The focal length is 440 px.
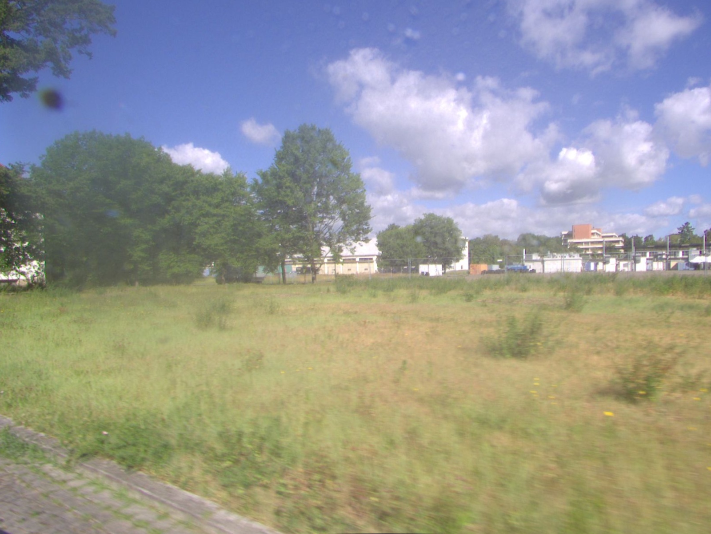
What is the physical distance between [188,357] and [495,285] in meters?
19.3

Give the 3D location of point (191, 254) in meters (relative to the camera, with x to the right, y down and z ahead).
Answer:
(-14.31, -1.04, 39.34)

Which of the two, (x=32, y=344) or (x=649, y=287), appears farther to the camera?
(x=649, y=287)

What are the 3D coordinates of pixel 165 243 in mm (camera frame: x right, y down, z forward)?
(-16408, -1977, 38995)

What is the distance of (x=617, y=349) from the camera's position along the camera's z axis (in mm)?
7348

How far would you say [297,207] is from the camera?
3379 centimetres

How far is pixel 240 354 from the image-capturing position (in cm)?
756

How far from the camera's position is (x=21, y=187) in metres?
22.9

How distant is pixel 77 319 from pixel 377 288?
48.0ft

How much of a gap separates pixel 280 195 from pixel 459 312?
21.3 metres

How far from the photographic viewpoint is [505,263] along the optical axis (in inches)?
1091

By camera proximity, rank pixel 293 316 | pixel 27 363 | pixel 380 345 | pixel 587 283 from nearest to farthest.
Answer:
1. pixel 27 363
2. pixel 380 345
3. pixel 293 316
4. pixel 587 283

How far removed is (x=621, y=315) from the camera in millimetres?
11917

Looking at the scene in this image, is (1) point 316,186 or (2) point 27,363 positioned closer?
(2) point 27,363

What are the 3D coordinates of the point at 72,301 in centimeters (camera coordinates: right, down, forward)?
(-1177, 140, 1894)

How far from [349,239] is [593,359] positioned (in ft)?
90.0

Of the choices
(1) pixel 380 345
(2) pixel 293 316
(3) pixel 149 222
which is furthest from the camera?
(3) pixel 149 222

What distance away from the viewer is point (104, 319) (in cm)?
1329

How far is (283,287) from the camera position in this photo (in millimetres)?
30609

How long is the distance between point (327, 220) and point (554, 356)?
2891cm

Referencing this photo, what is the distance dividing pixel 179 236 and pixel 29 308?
25.9m

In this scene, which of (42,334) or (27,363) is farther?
(42,334)

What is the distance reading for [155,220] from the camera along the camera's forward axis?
3873cm
